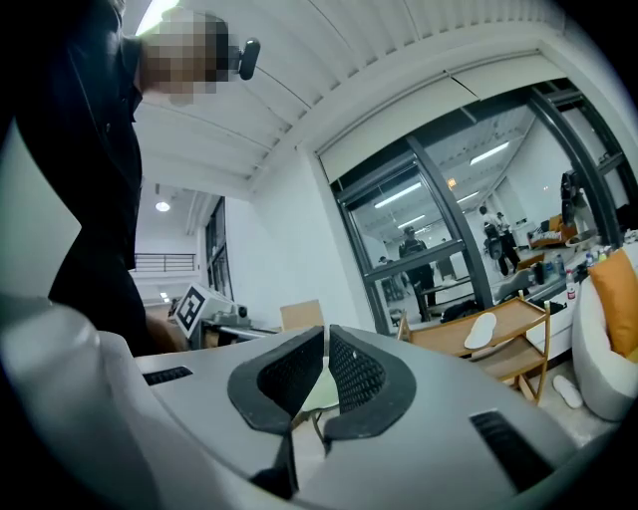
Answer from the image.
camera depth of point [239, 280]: 230 cm.
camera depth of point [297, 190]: 149 cm.
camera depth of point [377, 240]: 139 cm.
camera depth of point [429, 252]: 101 cm.
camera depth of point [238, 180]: 193 cm.
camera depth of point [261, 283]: 186 cm.
